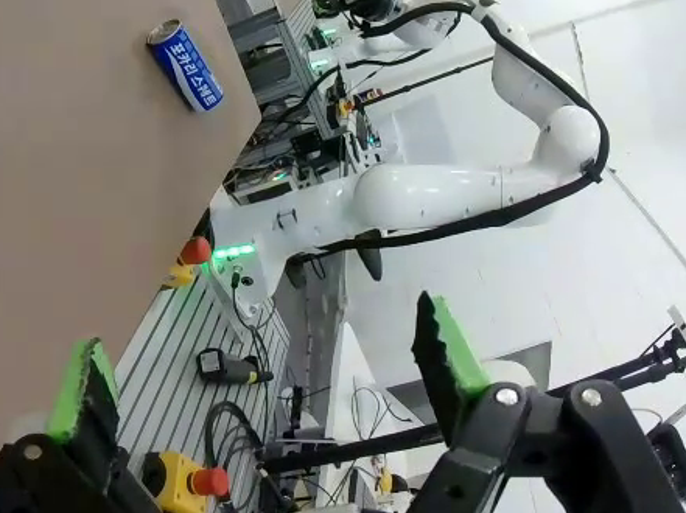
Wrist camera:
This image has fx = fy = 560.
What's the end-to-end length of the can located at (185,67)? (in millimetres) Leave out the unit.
139
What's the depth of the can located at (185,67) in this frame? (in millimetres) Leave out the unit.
747
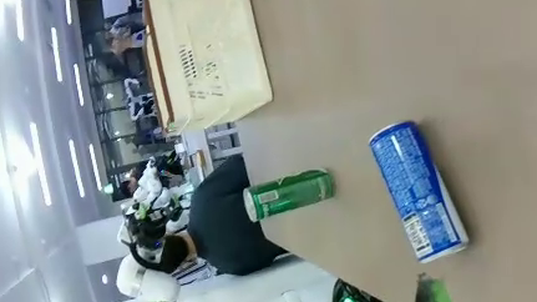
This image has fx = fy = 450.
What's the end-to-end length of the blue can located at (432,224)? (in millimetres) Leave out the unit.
131
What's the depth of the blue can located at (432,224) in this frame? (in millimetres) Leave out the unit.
396
